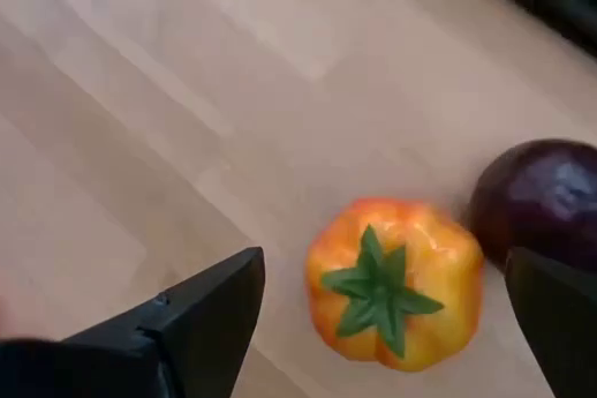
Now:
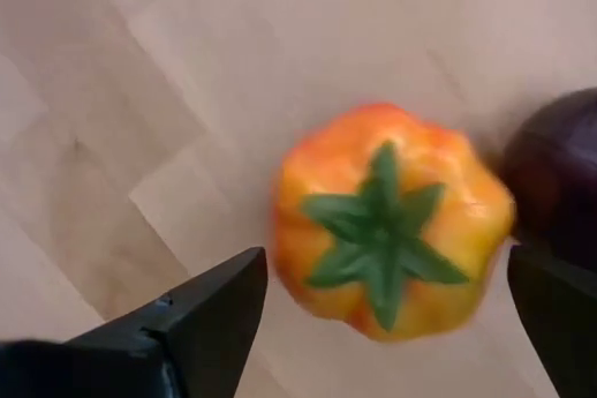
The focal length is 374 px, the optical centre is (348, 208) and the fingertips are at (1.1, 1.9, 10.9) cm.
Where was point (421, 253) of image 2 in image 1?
[408, 296]
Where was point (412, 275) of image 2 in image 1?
[407, 313]
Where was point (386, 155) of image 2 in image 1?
[369, 234]
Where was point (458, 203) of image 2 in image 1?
[428, 254]
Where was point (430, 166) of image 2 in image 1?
[401, 234]
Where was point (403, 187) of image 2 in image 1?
[384, 253]
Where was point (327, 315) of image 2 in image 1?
[359, 357]
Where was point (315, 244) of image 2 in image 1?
[337, 306]
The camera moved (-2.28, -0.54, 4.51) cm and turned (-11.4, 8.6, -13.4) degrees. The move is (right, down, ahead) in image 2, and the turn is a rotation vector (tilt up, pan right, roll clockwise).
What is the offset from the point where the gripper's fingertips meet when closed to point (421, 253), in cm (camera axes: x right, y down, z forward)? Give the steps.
Match in image 1: (408, 296)
Lens distortion: small
Corrected for the turn = (408, 296) rotated by (11.4, -8.6, 13.4) degrees = (338, 225)
Parallax in x = 338 − 421 = -83 px
Pixels from centre = 338 − 348 = -10 px
Depth = (focal length × move right − pixels from centre × move ahead) ÷ parallax = (374 × (-2.28) − (-10) × 4.51) ÷ (-83) = (-852.72 − (-45.1)) ÷ (-83) = -807.62 ÷ (-83) = 9.7 cm
Right of the camera = (x − centre x) × depth ÷ focal length = (421 − 348) × 9.7 ÷ 374 = 1.9 cm
Down from the camera = (y − centre y) × depth ÷ focal length = (253 − 208) × 9.7 ÷ 374 = 1.2 cm
From the fingertips = (right, down, depth) − fingertips = (1.9, 1.2, 9.7) − (1.1, 1.9, 10.9) = (0.8, -0.7, -1.2) cm
Would the fingertips close on that exact spot? maybe
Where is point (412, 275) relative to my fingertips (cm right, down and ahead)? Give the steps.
Match in image 1: (407, 313)
Lens distortion: small
Corrected for the turn = (407, 313) rotated by (11.4, -8.6, 13.4) degrees = (333, 240)
Parallax in x = 333 − 412 = -79 px
Pixels from centre = 333 − 348 = -15 px
Depth = (focal length × move right − pixels from centre × move ahead) ÷ parallax = (374 × (-2.28) − (-15) × 4.51) ÷ (-79) = (-852.72 − (-67.65)) ÷ (-79) = -785.07 ÷ (-79) = 9.9 cm
Right of the camera = (x − centre x) × depth ÷ focal length = (412 − 348) × 9.9 ÷ 374 = 1.7 cm
Down from the camera = (y − centre y) × depth ÷ focal length = (275 − 208) × 9.9 ÷ 374 = 1.8 cm
From the fingertips = (right, down, depth) − fingertips = (1.7, 1.8, 9.9) − (1.1, 1.9, 10.9) = (0.6, -0.1, -1.0) cm
Would the fingertips close on that exact spot? yes
